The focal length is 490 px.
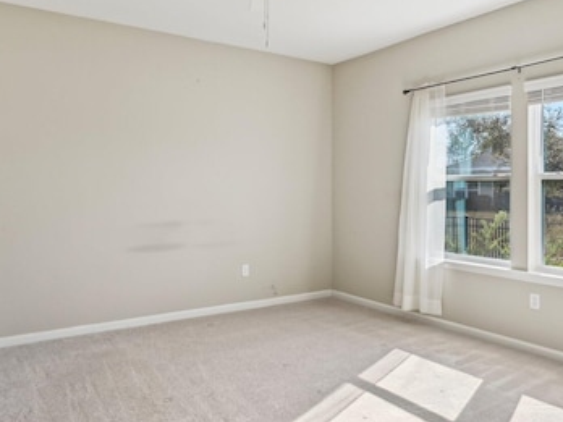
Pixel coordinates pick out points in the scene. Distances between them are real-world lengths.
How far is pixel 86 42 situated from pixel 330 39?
2.20 meters

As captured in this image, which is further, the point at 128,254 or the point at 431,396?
the point at 128,254

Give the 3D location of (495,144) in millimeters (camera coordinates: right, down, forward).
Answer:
(1791, -556, 4071)

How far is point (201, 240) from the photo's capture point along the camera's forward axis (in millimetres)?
4751

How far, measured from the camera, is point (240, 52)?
4.96 metres

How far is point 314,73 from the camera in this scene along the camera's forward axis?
5492 millimetres

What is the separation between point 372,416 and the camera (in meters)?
2.68

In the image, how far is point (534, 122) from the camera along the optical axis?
374 cm

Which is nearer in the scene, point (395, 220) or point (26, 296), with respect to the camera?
point (26, 296)

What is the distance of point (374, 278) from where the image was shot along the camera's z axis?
5.11 m

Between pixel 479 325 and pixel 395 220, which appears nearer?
pixel 479 325

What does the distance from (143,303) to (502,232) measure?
3.16 meters

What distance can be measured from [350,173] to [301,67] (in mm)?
1302

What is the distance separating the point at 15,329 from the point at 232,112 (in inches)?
106

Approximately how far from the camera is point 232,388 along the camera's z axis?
306 centimetres

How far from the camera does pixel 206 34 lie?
14.9 feet

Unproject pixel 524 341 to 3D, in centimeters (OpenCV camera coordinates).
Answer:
(187, 100, 377)

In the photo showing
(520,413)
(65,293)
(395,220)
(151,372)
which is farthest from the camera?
(395,220)

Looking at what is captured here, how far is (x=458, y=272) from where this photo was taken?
168 inches

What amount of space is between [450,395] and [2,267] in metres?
3.35

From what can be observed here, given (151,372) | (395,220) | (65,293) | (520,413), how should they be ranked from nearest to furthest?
(520,413)
(151,372)
(65,293)
(395,220)

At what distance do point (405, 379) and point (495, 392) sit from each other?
54 cm

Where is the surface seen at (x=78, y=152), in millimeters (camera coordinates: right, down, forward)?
(-1694, -488, 4087)
